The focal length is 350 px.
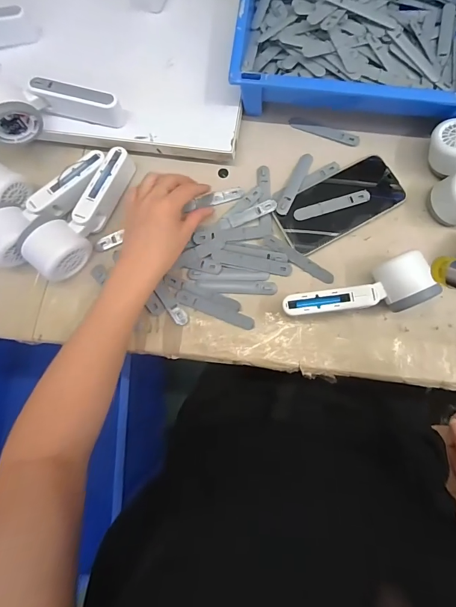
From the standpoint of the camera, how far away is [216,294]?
0.426 m

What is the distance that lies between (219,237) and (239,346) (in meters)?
0.128

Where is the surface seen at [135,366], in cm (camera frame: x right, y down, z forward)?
(-19.2, 12.0, 83.6)

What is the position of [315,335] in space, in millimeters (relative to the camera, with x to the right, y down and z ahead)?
(103, 32, 414)

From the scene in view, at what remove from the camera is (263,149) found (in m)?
0.436

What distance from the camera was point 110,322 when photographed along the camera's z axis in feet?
1.220

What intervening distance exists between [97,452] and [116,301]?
514mm

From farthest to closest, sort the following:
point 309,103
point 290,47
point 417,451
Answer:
point 417,451 → point 309,103 → point 290,47

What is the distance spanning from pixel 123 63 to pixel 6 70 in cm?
15.2

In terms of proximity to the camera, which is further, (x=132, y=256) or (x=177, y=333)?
(x=177, y=333)

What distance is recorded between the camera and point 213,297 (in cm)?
42.7

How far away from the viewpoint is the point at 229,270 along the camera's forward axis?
423mm

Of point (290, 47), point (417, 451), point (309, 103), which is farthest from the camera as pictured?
point (417, 451)

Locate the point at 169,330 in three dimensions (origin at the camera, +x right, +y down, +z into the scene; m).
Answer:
(-0.065, 0.025, 0.434)

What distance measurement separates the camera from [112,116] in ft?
1.308

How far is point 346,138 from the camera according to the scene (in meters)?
0.420

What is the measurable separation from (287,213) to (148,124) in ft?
0.678

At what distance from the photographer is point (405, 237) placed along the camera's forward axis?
410mm

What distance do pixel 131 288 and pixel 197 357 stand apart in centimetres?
11.4

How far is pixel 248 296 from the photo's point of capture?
424 millimetres

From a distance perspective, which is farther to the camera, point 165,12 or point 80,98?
point 165,12

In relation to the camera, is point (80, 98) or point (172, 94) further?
point (172, 94)

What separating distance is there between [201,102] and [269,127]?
95 millimetres
